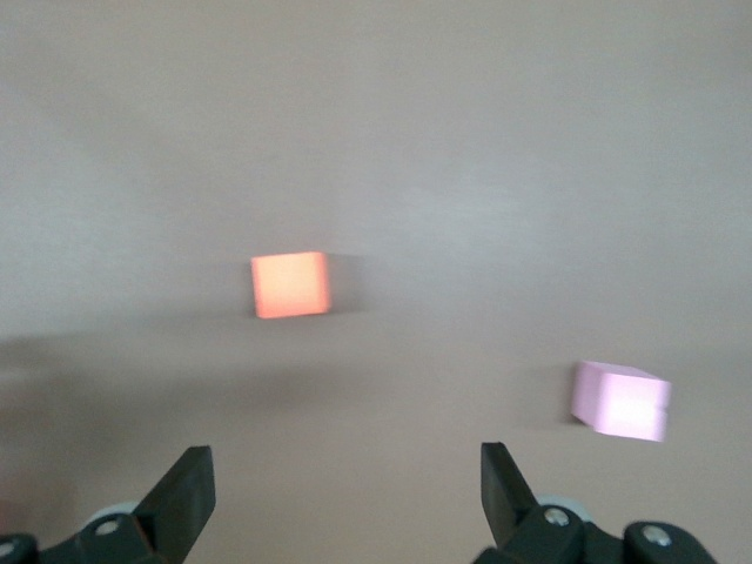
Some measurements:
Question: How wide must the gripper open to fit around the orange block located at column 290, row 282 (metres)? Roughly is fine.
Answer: around 0.07 m

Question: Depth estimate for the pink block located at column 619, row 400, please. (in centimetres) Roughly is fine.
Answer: around 45 cm

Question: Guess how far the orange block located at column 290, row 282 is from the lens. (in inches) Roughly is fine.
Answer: around 17 in

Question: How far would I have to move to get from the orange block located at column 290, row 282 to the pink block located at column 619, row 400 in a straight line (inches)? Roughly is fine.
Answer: around 14 in

